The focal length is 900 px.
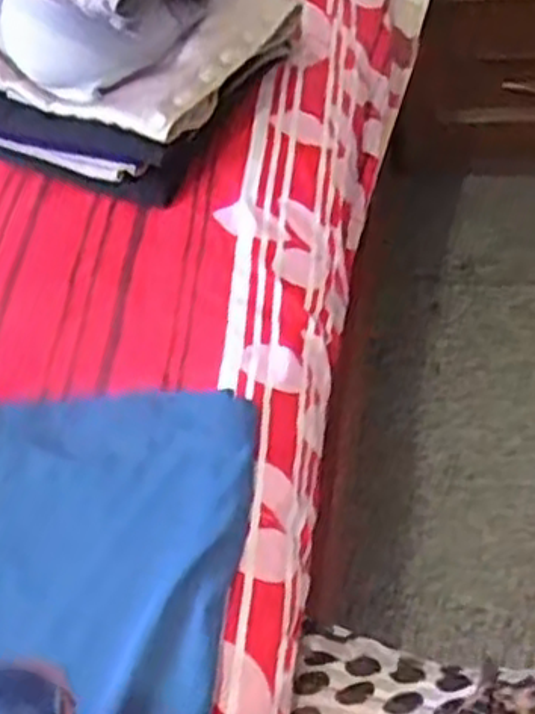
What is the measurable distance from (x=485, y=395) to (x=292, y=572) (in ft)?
2.367

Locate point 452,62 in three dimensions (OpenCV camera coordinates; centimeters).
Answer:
(25.8, -40.1, 128.7)

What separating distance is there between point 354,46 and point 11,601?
1.900ft

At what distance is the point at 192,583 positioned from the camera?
49.8cm

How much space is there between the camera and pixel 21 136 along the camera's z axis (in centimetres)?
72.9

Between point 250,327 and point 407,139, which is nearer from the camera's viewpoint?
point 250,327

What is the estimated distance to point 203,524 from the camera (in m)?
0.548

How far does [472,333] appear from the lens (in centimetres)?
122.4

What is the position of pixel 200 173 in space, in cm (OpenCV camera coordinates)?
(-5.0, -13.6, 70.5)

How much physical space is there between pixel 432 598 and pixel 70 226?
574 mm

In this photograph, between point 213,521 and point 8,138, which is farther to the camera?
point 8,138

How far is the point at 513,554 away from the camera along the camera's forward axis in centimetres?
103.3

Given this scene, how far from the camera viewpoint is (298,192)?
2.329 ft

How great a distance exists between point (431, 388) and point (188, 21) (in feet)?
2.069

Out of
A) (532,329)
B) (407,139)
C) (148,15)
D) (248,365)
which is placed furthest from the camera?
(407,139)

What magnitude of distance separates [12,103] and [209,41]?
158mm

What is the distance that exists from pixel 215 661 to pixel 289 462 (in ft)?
0.471

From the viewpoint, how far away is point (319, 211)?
2.323 ft

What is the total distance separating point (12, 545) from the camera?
54.6 centimetres

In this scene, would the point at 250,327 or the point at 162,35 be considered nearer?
the point at 250,327

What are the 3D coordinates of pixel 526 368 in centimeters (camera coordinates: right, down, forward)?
(34.9, 1.8, 120.2)

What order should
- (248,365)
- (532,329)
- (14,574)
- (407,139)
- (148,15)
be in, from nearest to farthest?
1. (14,574)
2. (248,365)
3. (148,15)
4. (532,329)
5. (407,139)

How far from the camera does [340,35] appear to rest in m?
0.844
